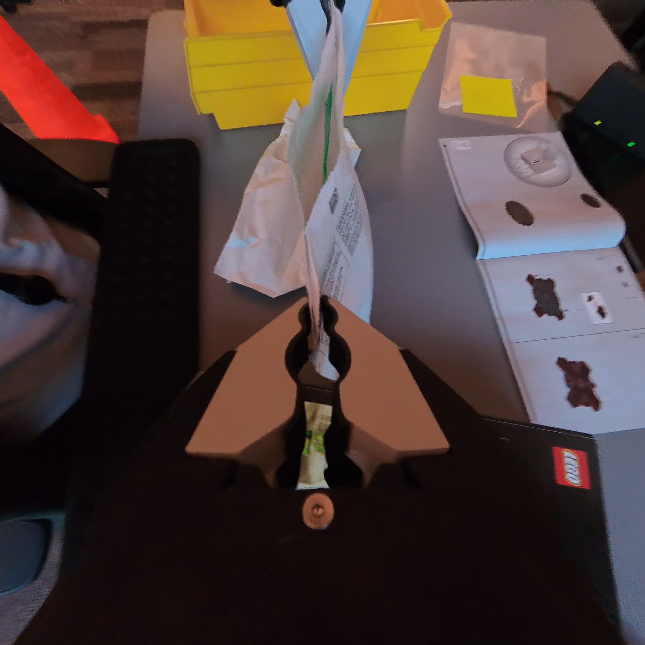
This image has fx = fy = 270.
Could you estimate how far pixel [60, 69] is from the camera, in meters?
Roughly 1.373 m.
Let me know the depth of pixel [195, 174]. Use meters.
Roughly 0.328 m.
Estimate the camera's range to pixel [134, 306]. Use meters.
Roughly 0.266 m.
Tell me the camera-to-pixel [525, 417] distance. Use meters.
Roughly 0.264 m.
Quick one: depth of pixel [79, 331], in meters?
Roughly 0.324 m.
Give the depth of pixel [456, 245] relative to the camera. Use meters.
Roughly 0.322 m.
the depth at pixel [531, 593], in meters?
Roughly 0.041 m.
